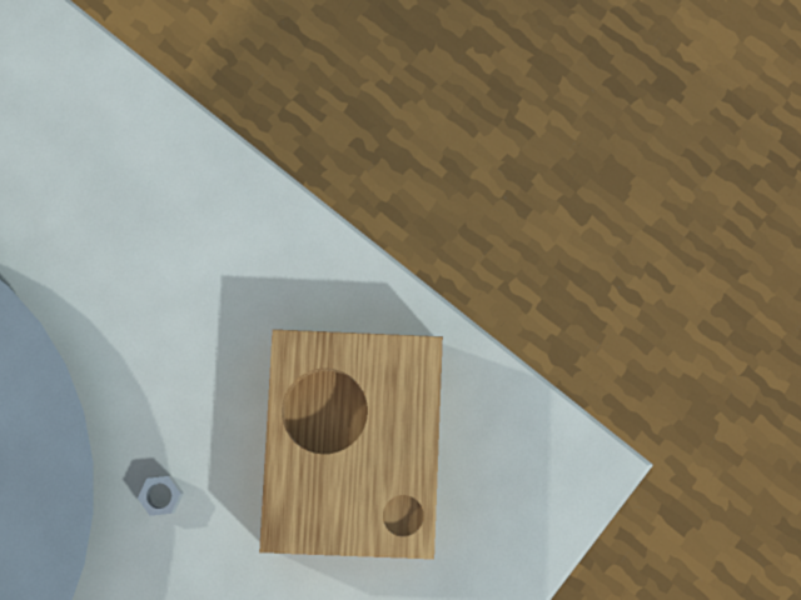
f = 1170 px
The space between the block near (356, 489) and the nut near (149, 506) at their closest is 1.5 inches.
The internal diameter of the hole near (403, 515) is 0.7 inches.
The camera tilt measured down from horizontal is 82 deg.
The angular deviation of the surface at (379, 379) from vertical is 90 deg.
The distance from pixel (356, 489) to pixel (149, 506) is 3.6 inches.
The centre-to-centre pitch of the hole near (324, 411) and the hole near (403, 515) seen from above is 2.2 inches.
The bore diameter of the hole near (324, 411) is 1.4 inches.
